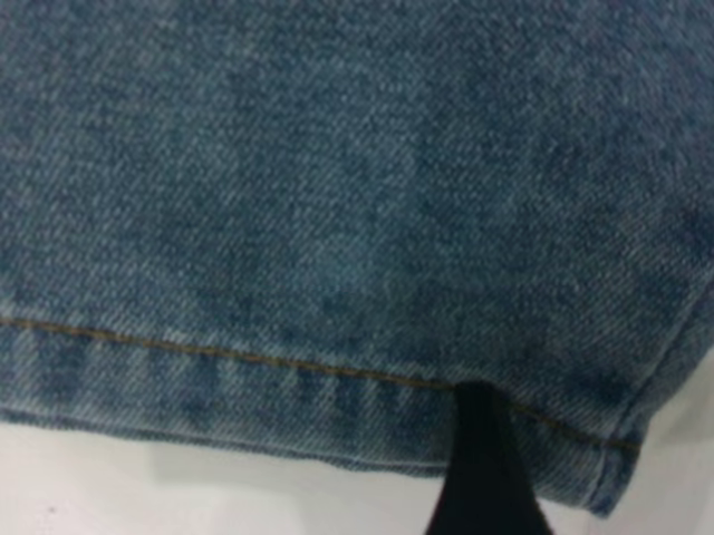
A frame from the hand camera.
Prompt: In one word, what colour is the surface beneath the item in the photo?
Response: White

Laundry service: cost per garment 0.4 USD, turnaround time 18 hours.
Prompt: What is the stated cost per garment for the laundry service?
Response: The stated cost is 0.4 USD per garment.

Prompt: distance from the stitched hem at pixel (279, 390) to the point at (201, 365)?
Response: About 15 millimetres

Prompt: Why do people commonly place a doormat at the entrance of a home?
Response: People place a doormat at the entrance so that dirt and moisture can be wiped from shoes before going inside.

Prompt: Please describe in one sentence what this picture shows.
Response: The picture shows a close view of a piece of blue denim with a stitched edge lying on a pale surface, with a dark gripper finger at the bottom of the frame.

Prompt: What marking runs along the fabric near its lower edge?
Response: A line of orange-brown stitching

